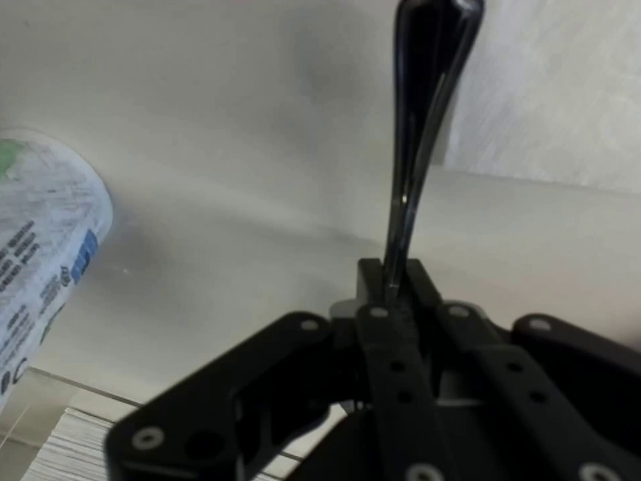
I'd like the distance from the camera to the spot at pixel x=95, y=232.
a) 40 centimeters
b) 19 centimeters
b
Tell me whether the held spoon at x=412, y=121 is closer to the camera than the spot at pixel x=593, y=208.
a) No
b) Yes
b
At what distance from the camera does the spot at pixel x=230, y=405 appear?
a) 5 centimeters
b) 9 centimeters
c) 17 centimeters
b
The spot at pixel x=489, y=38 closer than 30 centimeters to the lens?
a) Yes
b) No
a
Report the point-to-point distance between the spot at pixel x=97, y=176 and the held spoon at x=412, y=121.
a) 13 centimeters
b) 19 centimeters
a
